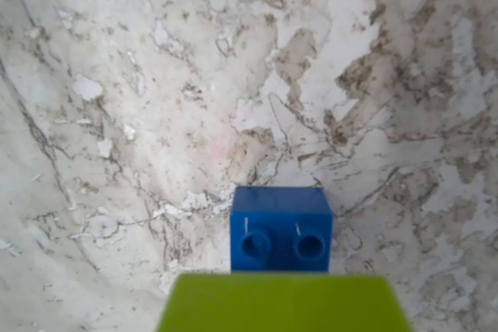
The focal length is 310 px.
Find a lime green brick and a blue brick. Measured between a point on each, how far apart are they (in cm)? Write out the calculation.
Lime green brick: pixel (246, 330), depth ≈ 5.3 cm
Blue brick: pixel (279, 218), depth ≈ 9.5 cm
Gap across the image ≈ 1.4 cm
Depth gap = 9.5 - 5.3 = 4.2 cm
Straight-line distance = √(gap across the image² + depth gap²) = √(1.4² + 4.2²) = 4.4 cm
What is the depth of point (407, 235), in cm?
11.8
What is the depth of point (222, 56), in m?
0.10
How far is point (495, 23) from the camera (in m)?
0.10
